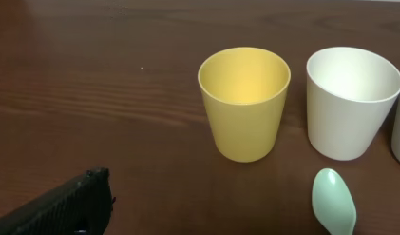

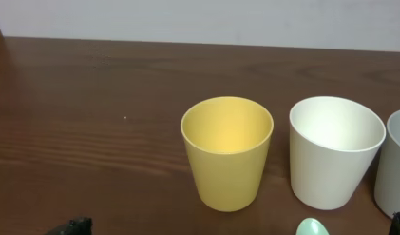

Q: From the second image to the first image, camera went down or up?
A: down
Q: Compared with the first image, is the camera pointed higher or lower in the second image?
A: higher
